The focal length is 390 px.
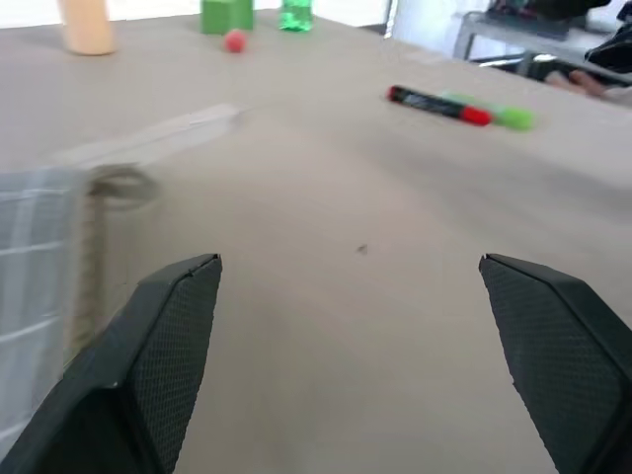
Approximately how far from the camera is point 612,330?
0.208 feet

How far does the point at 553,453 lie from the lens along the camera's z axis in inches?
2.82

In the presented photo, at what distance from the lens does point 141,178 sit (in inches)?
11.13

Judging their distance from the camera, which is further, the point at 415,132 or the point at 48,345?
the point at 415,132

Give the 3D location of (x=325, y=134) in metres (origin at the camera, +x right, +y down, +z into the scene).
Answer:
(0.009, -0.102, 0.386)

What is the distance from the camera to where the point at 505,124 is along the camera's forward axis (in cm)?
47.0

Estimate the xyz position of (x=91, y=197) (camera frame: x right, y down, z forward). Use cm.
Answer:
(-15.0, -2.6, 25.7)

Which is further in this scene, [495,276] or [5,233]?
[5,233]

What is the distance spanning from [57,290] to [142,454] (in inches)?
6.74

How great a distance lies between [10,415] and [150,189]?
0.161m

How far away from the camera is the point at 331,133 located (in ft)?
1.272

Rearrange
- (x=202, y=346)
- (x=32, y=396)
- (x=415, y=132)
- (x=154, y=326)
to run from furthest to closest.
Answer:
(x=415, y=132), (x=32, y=396), (x=202, y=346), (x=154, y=326)

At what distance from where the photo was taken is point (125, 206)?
0.837 ft

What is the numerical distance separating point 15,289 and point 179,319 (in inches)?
6.92

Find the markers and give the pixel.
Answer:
[459,106]

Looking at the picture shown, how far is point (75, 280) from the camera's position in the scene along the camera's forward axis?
20.2 centimetres

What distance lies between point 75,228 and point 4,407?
112 millimetres

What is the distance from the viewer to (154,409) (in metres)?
0.062
